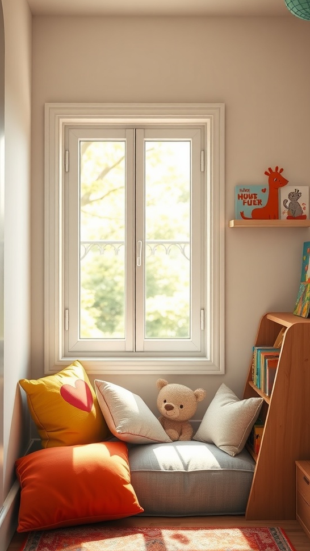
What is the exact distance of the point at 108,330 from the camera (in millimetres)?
2986

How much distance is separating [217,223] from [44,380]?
4.21 feet

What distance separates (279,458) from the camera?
2.31 m

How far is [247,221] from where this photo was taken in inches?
107

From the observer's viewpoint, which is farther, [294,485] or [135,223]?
[135,223]

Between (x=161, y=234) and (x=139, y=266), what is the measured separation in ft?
0.78

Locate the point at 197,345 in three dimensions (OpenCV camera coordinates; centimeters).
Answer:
(25, 42, 298)

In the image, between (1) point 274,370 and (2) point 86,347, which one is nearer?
(1) point 274,370

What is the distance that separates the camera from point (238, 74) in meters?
2.86

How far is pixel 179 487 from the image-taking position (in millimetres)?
2346

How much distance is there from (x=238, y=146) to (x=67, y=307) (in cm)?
137

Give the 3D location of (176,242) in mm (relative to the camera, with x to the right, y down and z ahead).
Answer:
(127, -199, 2977)

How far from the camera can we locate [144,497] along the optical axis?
7.69ft

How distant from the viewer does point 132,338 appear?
296 centimetres

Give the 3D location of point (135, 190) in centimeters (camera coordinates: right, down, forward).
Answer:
(-11, -51, 295)

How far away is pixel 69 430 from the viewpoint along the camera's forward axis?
2493mm

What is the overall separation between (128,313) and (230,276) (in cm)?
64

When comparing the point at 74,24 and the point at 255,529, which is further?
the point at 74,24

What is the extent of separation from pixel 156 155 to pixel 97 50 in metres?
0.67

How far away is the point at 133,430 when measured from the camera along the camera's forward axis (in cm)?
248

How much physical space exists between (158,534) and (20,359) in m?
1.06
